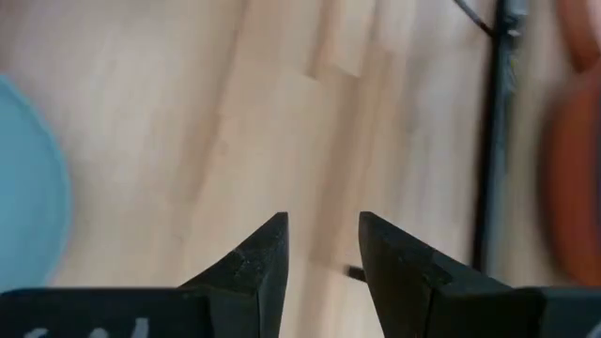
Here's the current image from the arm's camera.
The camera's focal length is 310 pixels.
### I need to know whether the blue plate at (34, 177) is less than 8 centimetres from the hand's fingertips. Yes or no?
no

